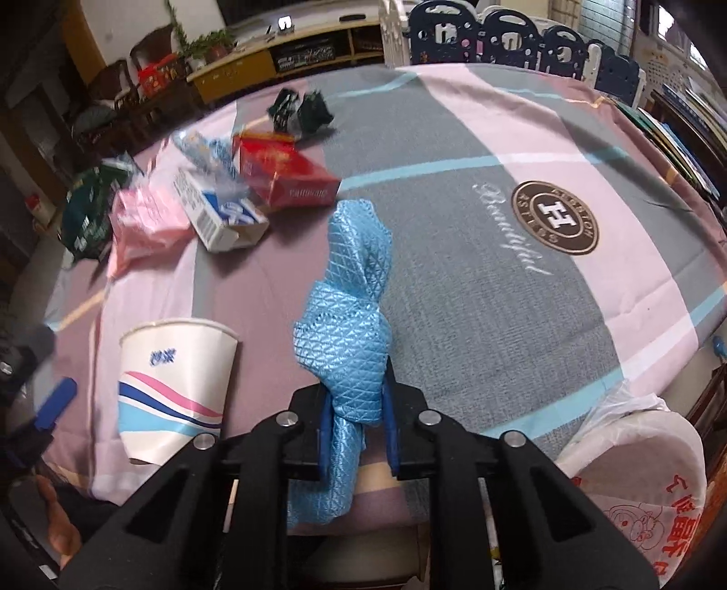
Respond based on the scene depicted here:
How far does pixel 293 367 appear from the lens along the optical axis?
0.150 metres

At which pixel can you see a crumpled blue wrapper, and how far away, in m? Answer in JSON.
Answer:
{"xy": [350, 327], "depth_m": 0.100}

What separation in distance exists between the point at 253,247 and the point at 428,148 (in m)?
0.177

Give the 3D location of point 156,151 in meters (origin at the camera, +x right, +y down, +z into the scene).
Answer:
(-0.356, -0.251, 0.346)

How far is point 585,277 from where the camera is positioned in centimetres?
14.7

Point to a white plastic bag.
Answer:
[636, 477]

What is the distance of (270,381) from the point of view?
5.82 inches

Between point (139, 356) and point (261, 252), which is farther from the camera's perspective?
point (261, 252)

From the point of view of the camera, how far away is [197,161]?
187 mm

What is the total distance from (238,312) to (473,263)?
0.155m

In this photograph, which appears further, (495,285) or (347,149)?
(347,149)

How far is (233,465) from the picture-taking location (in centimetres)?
6.1

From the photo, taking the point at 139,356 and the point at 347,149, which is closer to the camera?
the point at 139,356

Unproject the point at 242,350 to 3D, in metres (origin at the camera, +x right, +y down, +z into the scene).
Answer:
(-0.072, 0.035, 0.159)

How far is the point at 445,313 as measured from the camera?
0.153 metres

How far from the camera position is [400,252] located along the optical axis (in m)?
0.176

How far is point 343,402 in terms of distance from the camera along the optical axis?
0.095m

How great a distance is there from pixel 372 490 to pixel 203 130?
0.495 m

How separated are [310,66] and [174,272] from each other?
2.106m
